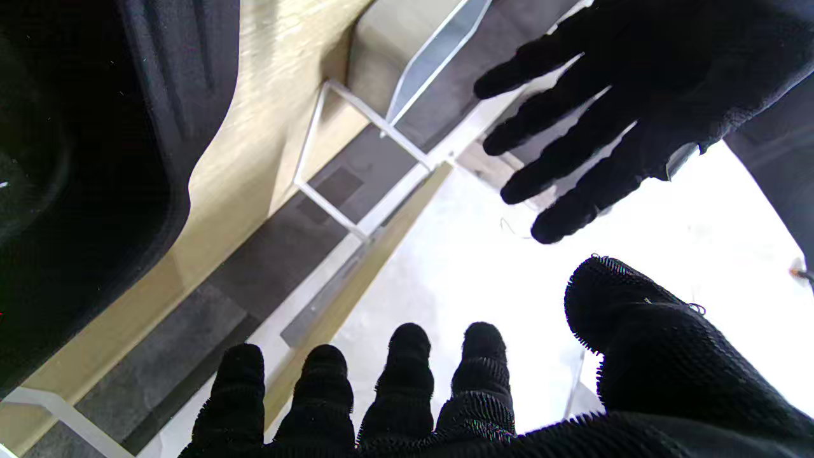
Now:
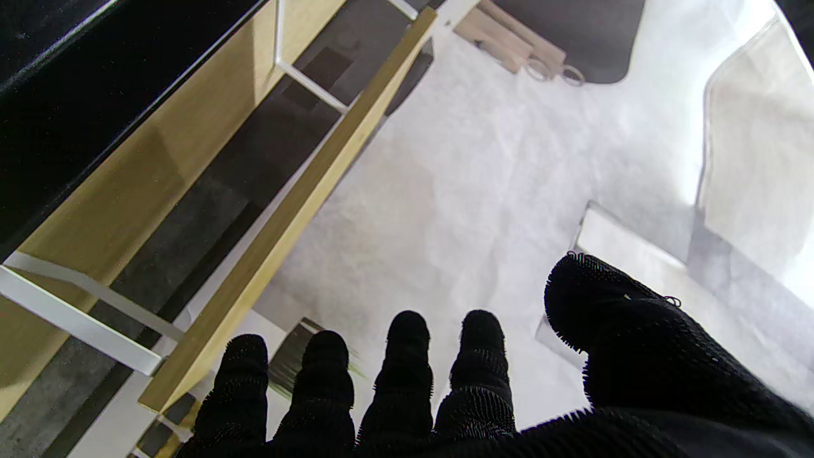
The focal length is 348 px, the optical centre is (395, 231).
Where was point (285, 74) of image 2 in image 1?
[299, 190]
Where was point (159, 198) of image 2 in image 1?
[156, 309]
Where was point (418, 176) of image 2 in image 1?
[420, 296]
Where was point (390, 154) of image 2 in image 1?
[393, 272]
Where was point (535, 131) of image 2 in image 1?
[532, 258]
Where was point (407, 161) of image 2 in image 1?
[410, 280]
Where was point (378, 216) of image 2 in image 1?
[377, 337]
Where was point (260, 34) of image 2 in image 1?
[287, 162]
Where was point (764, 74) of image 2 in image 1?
[733, 216]
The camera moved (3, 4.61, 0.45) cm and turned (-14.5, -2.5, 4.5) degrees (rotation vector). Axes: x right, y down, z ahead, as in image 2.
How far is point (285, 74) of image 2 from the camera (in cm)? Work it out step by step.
Match in image 1: (299, 190)
Lens distortion: small
Without the rotation = (299, 190) rotated by (14.5, 2.5, -4.5) degrees = (303, 105)
Shift in y = 105 - 74 = 31 px
Pixels from centre = 105 - 231 = -126 px
Depth = (focal length × move down - pixels from centre × move ahead) / shift = (348 × 4.61 - (-126) × 0.45) / 31 = (1604.28 - (-56.7)) / 31 = 1660.98 / 31 = 53.6 cm
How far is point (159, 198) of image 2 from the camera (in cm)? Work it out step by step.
Match in image 1: (156, 309)
Lens distortion: small
Without the rotation = (156, 309) rotated by (14.5, 2.5, -4.5) degrees = (187, 236)
Shift in y = 236 - 198 = 38 px
Pixels from centre = 236 - 231 = 5 px
Depth = (focal length × move down - pixels from centre × move ahead) / shift = (348 × 4.61 - 5 × 0.45) / 38 = (1604.28 - 2.25) / 38 = 1602.03 / 38 = 42.2 cm
